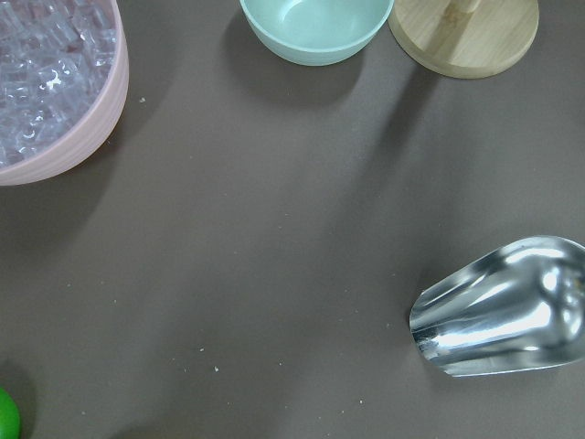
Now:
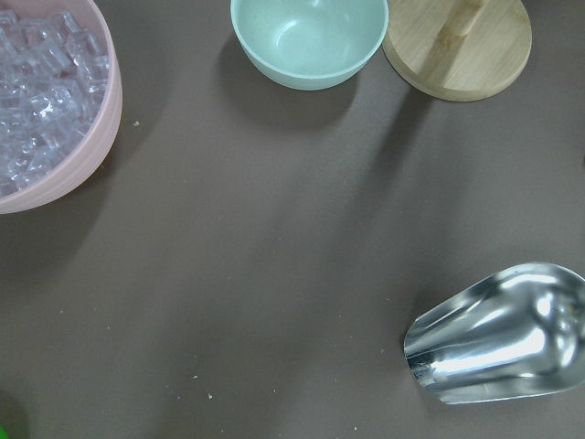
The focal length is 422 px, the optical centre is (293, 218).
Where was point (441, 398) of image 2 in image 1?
[447, 371]
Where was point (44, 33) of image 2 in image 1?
[51, 7]
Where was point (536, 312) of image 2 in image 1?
[541, 286]
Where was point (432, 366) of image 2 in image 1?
[437, 340]
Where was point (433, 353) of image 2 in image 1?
[438, 327]
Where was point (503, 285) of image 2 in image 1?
[508, 260]
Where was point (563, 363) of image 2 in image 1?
[569, 337]
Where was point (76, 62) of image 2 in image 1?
[83, 37]
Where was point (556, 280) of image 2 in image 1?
[563, 254]
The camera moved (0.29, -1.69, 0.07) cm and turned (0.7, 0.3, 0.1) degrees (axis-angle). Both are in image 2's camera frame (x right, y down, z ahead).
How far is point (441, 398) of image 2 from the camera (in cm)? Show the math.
Match in image 1: (447, 371)
Lens distortion: small
Without the rotation = (447, 371) rotated by (-0.7, -0.3, -0.1) degrees = (445, 376)
Shift in y = 376 - 398 = -22 px
Pixels from centre = 376 - 218 = 158 px
Depth = (focal length * move down - pixels from centre * move ahead) / shift = (422 * (-1.69) - 158 * 0.07) / (-22) = (-713.18 - 11.06) / (-22) = -724.24 / (-22) = 32.9 cm
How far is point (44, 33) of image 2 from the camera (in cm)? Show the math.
Match in image 1: (51, 7)
Lens distortion: small
Without the rotation = (51, 7) rotated by (-0.7, -0.3, -0.1) degrees = (49, 13)
Shift in y = 13 - 33 = -20 px
Pixels from centre = 13 - 218 = -205 px
Depth = (focal length * move down - pixels from centre * move ahead) / shift = (422 * (-1.69) - (-205) * 0.07) / (-20) = (-713.18 - (-14.35)) / (-20) = -698.83 / (-20) = 34.9 cm
